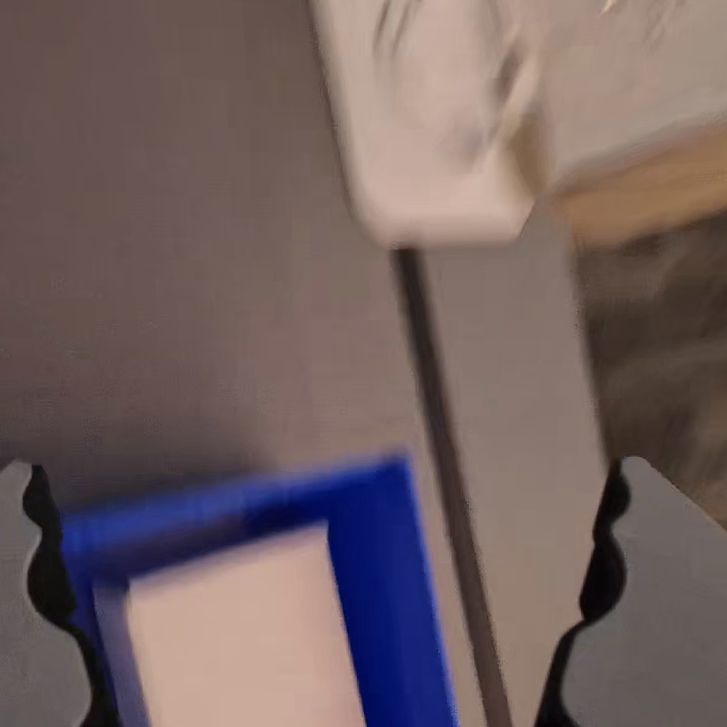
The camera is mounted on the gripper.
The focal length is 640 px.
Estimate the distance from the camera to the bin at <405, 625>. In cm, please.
30.1 cm
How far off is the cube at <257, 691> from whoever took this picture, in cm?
27.3 cm
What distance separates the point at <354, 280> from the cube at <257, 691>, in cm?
25.8 cm
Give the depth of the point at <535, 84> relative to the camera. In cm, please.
32.0 cm
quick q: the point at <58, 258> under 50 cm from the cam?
yes
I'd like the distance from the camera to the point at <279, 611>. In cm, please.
28.7 cm
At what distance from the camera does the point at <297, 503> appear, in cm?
36.2 cm
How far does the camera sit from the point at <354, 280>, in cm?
42.6 cm
